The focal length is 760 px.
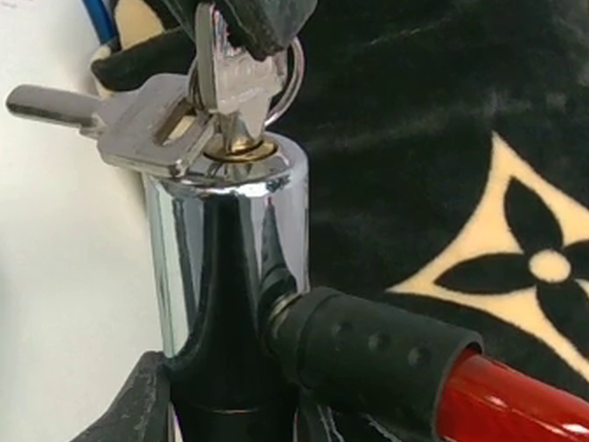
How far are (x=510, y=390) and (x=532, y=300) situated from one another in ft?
1.14

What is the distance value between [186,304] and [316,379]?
25mm

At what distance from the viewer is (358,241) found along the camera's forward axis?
0.44 metres

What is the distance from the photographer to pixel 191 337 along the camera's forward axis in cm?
12.3

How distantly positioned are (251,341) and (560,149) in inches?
14.53

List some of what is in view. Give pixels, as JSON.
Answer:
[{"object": "red cable lock", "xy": [219, 246]}, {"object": "spare key", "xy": [86, 123]}]

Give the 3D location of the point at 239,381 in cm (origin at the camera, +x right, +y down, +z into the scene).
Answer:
(-0.9, 2.7, 12.3)

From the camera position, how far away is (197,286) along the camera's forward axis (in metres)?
0.12

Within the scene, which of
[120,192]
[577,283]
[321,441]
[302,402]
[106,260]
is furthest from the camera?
[120,192]

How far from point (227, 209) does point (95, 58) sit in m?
0.42

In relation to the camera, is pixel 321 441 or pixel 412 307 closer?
pixel 321 441

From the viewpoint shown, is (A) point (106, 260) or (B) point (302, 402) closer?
(B) point (302, 402)

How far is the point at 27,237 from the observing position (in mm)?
432

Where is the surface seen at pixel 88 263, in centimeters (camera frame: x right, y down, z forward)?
(-12.7, 2.7, 45.9)

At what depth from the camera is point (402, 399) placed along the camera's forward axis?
4.06 inches

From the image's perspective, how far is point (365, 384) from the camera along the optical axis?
0.11m

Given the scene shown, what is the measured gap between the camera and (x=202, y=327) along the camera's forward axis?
0.398 ft

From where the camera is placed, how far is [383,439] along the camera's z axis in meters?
0.10
